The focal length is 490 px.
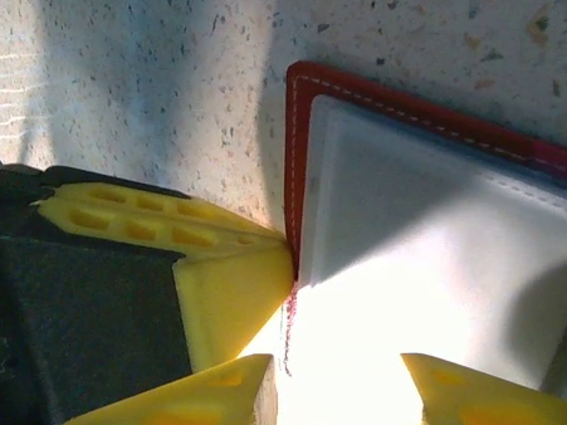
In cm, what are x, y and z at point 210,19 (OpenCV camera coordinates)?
(-2.0, -5.4, 13.8)

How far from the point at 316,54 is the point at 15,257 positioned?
75mm

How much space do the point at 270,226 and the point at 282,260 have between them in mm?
18

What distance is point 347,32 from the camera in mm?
102

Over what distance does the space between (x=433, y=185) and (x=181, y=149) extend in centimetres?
11.1

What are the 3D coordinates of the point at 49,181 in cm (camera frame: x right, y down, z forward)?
(-6.1, -0.8, 13.4)

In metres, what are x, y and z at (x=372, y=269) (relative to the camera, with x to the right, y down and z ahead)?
(0.019, 0.012, 0.103)

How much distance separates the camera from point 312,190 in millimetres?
113

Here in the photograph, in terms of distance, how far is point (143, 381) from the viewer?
11.5 cm

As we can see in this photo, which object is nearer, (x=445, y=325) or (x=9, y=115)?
(x=445, y=325)

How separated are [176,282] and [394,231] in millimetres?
47

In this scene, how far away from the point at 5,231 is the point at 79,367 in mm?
33

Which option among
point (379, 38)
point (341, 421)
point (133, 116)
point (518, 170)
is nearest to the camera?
point (518, 170)

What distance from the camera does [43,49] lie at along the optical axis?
0.839 feet

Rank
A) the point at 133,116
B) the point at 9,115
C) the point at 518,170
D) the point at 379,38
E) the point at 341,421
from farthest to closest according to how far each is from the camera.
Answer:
1. the point at 9,115
2. the point at 133,116
3. the point at 341,421
4. the point at 379,38
5. the point at 518,170

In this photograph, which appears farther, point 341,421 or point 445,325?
point 341,421

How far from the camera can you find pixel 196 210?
0.143m

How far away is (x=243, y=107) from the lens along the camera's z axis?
0.139 metres

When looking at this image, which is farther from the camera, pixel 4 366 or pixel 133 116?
pixel 133 116

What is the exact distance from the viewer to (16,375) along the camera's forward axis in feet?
0.375

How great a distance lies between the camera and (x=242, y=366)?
85mm

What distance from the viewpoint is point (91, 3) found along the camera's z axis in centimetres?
19.5
